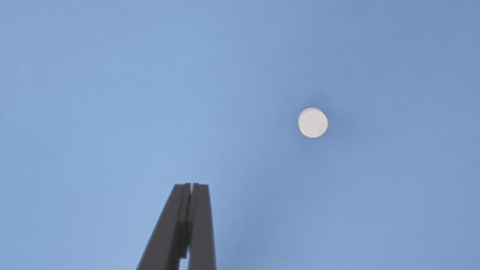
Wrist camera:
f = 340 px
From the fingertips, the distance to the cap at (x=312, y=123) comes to 167 millimeters.
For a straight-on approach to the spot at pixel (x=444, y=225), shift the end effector 197 millimeters to the right and 104 millimeters down.
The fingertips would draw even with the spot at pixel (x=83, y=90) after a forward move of 195 millimeters.
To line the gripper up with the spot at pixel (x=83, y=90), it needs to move 115 millimeters to the left.
